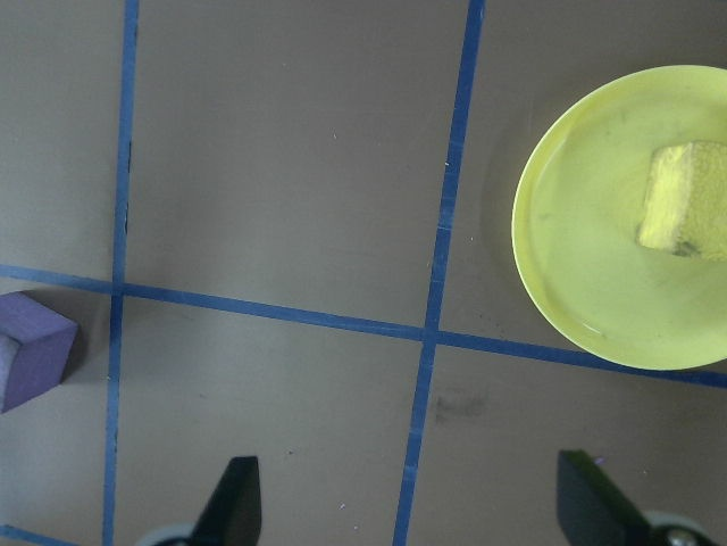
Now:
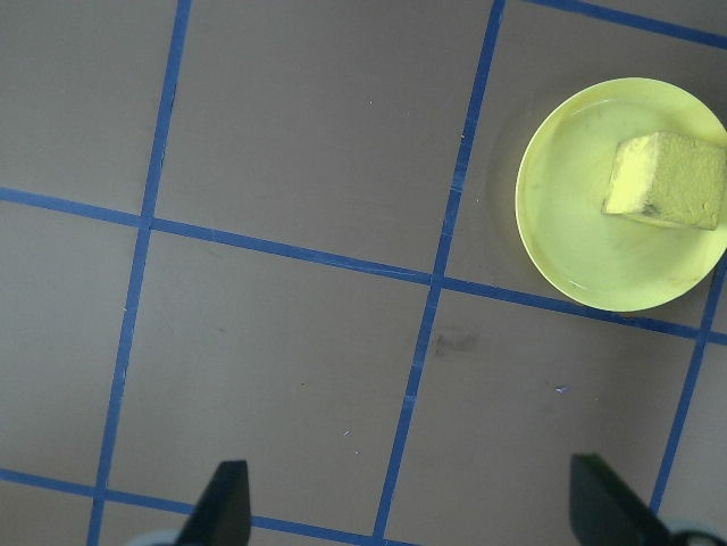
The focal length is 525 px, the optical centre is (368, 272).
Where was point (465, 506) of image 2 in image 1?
out of view
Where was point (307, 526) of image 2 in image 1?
out of view
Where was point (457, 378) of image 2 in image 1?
[464, 446]
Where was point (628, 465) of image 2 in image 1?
hidden
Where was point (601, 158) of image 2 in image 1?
[630, 173]
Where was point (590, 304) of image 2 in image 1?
[622, 361]
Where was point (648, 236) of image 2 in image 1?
[703, 268]
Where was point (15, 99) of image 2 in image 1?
out of view
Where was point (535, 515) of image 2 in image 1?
out of view
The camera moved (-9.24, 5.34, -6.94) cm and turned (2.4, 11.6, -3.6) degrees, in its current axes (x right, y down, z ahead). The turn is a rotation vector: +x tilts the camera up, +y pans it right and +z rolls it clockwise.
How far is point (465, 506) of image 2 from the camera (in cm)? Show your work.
Match in image 1: out of view, so can't triangulate
Depth by eye ≈ 46.5 cm
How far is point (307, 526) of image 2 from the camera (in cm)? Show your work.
Match in image 1: out of view, so can't triangulate
Depth by eye ≈ 46.3 cm
